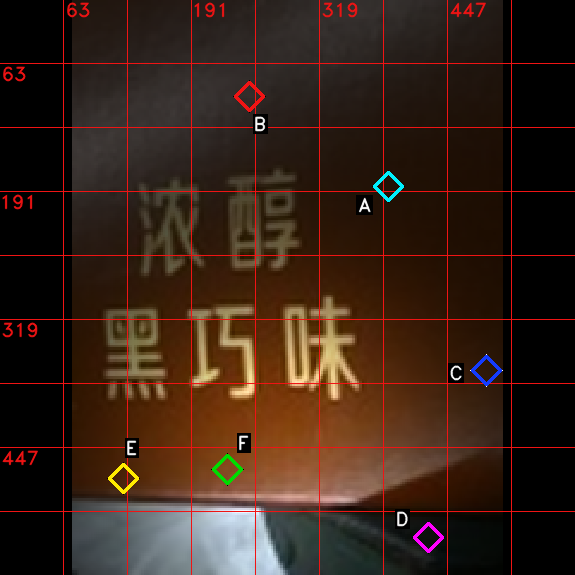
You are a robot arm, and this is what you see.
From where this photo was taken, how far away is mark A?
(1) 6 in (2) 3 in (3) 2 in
2
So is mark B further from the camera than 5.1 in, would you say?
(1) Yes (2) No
2
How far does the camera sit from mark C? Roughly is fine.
3 in.
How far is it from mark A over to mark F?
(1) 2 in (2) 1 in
2
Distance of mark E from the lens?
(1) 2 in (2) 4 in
2
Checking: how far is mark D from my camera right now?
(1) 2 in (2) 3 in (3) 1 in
2
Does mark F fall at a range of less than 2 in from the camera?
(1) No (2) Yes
1
